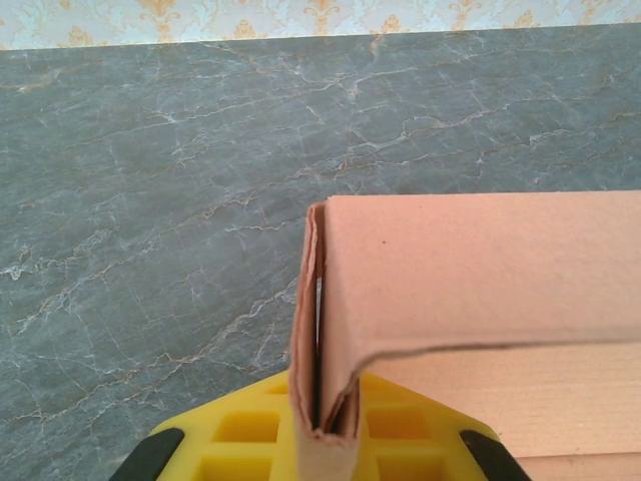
How far off is the surface at (115, 72) from whoever took this picture? I need it in cm. A rough figure will do.
The z-distance from the camera to the surface at (115, 72) is 31 cm.
What's the distance to the surface at (179, 386) from the camera position? I need it in cm. A rough figure will do.
The surface at (179, 386) appears at a camera distance of 18 cm.
Length of the straight line joining the surface at (148, 141) and the surface at (147, 260)? I need it in cm. A rough figure will do.
Going straight from the surface at (148, 141) to the surface at (147, 260) covers 10 cm.
